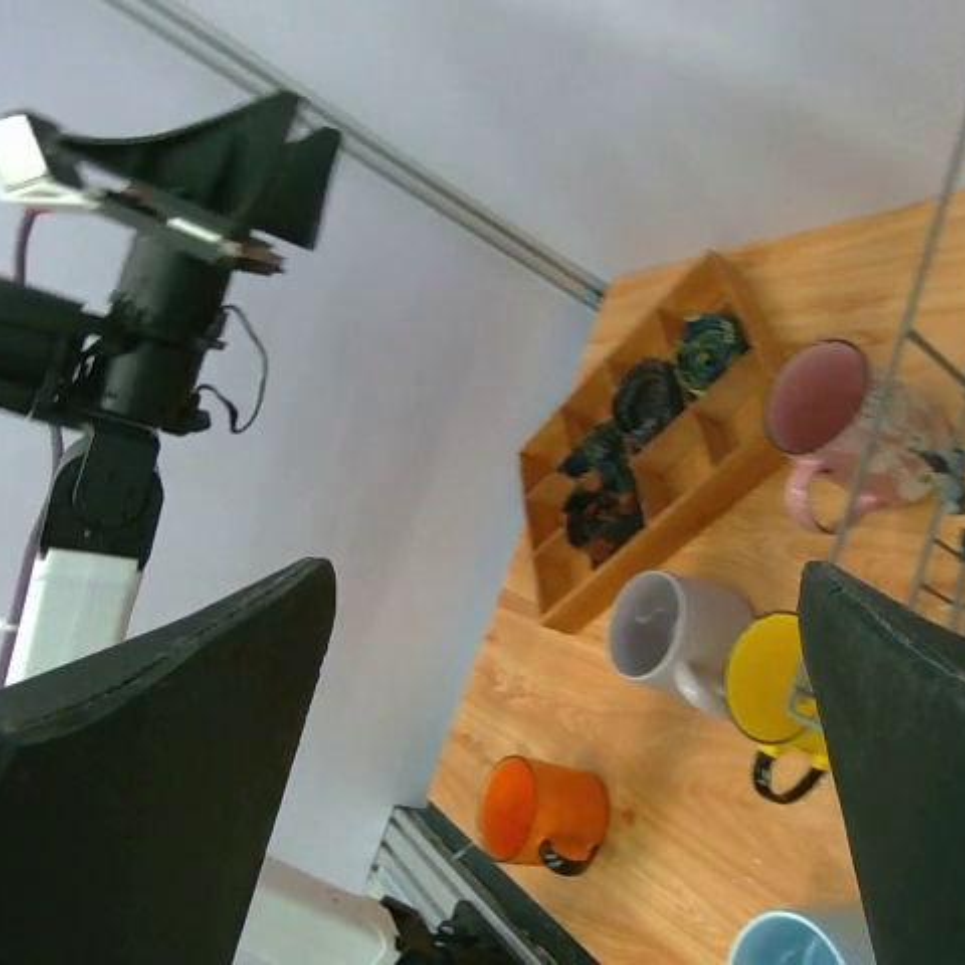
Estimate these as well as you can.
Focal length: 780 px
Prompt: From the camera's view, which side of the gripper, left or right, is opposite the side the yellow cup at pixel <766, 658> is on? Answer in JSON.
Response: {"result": "left"}

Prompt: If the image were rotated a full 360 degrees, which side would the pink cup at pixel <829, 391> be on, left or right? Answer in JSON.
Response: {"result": "right"}

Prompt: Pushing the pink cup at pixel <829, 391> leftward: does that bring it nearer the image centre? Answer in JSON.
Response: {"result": "yes"}

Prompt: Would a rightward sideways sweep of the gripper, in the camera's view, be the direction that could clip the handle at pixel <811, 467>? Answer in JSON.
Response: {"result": "yes"}

